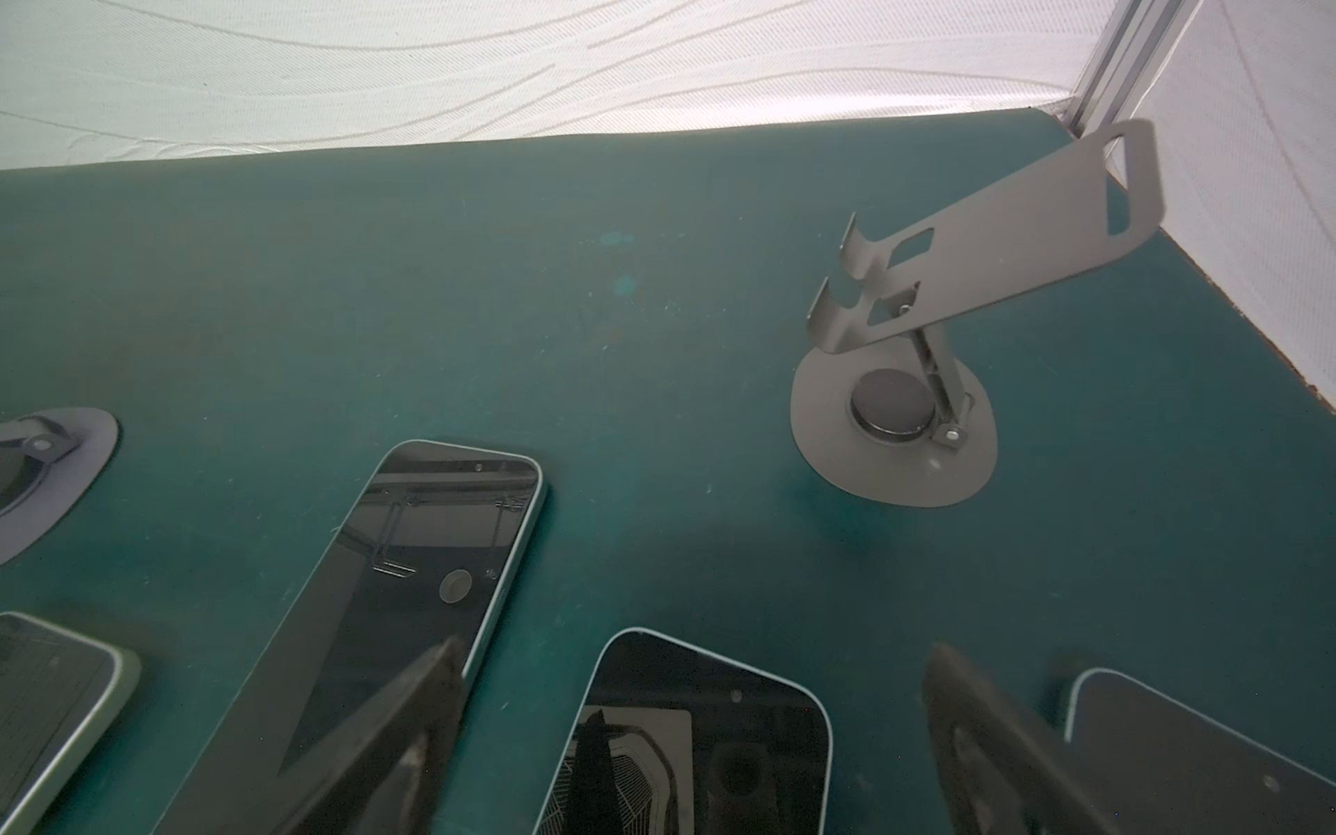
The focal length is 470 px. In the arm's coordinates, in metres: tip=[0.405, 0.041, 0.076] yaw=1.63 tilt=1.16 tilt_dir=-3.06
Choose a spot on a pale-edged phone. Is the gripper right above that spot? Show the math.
Pale-edged phone: pixel (694, 746)
Spot straight below the gripper: (697, 723)
Gap right in the picture ≈ 0.000 m
Gap up in the picture ≈ -0.005 m
Picture right, in the arm's axes = (cos(yaw), sin(yaw)) = (cos(1.63), sin(1.63)) = (-0.059, 0.998)
Picture up, in the arm's axes = (-sin(yaw), cos(yaw)) = (-0.998, -0.059)
Move = gap right × picture right + gap up × picture up = 0.000 × (-0.059, 0.998) + (-0.005) × (-0.998, -0.059) = (0.005, 0.000) m
Goal = tip + move = (0.405, 0.041) + (0.005, 0.000) = (0.410, 0.041) m
Distance to move = √(0.005² + 0.000²) = 0.005 m
Lined up (within 0.02 m)? 0.005 < 0.02, so yes
